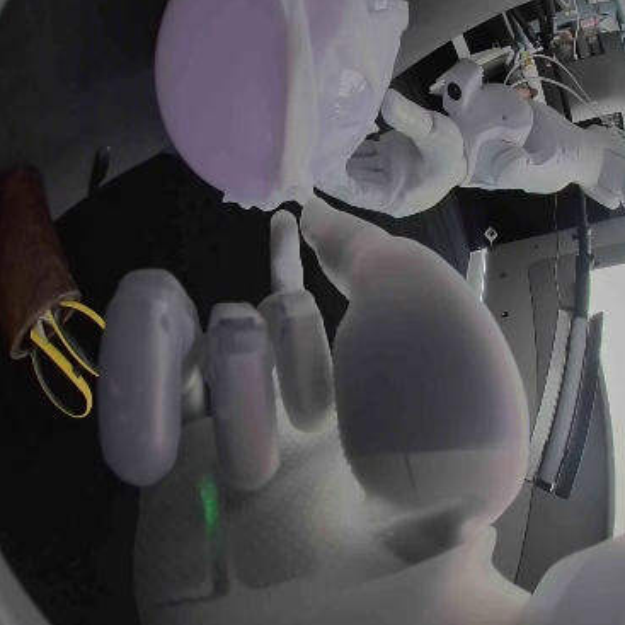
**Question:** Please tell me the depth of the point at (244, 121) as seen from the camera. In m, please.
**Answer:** 0.103 m

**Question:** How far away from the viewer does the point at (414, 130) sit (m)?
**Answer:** 0.168 m

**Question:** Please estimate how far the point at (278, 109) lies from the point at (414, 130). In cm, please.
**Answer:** 14.1 cm

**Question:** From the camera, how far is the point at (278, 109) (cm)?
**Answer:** 9.6 cm

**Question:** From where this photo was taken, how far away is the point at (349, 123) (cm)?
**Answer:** 11.7 cm

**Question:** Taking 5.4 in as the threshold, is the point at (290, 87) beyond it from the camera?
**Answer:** nope

